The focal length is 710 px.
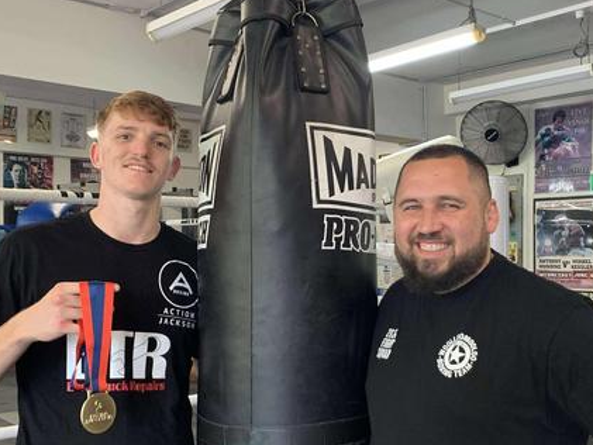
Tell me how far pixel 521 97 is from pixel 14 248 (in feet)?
22.3

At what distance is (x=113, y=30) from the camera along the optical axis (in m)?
5.92

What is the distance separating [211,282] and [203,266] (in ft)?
0.15

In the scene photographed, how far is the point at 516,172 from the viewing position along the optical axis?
7.87 meters

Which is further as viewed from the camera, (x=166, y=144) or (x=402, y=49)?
(x=402, y=49)

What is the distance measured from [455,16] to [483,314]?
17.9 feet

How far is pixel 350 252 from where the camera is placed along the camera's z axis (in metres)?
1.33

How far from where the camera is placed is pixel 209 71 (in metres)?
1.45

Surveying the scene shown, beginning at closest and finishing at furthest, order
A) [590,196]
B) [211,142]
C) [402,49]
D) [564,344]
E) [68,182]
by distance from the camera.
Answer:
[564,344] → [211,142] → [402,49] → [590,196] → [68,182]

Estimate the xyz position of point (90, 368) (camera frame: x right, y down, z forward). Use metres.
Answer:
(-0.35, 0.25, 1.20)

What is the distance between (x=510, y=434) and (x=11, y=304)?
0.96m

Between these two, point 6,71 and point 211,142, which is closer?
point 211,142

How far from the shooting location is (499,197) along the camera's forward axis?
3.29 metres

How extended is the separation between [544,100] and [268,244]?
6.89 meters

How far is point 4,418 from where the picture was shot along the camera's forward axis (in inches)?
217

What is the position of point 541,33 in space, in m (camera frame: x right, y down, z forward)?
(2.24, -1.73, 6.60)

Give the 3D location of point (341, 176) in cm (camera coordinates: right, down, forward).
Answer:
(8, -8, 132)

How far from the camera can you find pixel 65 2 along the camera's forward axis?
5655 millimetres

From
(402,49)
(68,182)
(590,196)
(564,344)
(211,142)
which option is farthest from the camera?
(68,182)

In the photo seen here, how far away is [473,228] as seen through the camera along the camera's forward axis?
136 cm

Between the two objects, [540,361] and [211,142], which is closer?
[540,361]

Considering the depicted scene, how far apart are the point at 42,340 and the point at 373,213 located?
26.5 inches

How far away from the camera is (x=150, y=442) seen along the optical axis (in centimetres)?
136
